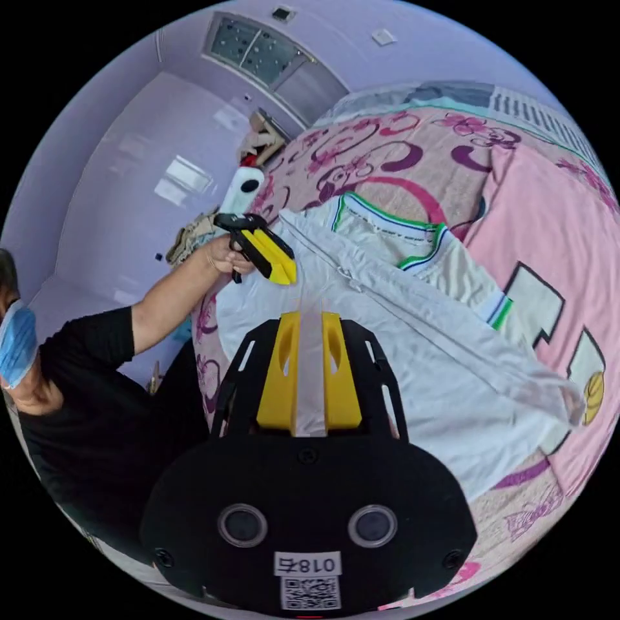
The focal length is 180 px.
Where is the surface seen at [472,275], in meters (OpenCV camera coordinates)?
(0.149, -0.037, 0.127)

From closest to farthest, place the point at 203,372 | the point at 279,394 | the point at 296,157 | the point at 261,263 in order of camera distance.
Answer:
1. the point at 279,394
2. the point at 261,263
3. the point at 203,372
4. the point at 296,157

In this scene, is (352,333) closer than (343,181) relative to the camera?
Yes

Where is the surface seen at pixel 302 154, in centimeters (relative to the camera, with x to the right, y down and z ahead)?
(-3.5, -62.1, 53.7)

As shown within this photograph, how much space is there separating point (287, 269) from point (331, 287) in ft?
0.22

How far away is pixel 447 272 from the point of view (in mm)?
143

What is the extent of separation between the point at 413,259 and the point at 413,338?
0.09 metres

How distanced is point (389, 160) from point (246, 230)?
0.962ft

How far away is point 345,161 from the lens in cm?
33.5

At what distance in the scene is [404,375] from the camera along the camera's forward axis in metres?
0.15

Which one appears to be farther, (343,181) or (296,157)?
(296,157)

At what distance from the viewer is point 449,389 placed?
0.12 meters

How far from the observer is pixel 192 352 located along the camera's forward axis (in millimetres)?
633

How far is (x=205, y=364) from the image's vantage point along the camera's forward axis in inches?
17.26

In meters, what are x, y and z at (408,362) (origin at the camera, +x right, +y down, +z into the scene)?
(0.093, 0.045, 0.157)

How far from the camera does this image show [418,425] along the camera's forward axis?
0.432 feet

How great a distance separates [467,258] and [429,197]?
11.8 centimetres

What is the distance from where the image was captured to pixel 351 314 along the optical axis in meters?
0.22

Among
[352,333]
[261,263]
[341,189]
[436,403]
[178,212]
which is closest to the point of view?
[352,333]

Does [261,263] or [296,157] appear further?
[296,157]

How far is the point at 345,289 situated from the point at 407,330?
99mm

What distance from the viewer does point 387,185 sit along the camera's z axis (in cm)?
23.6

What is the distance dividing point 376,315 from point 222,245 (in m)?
0.28
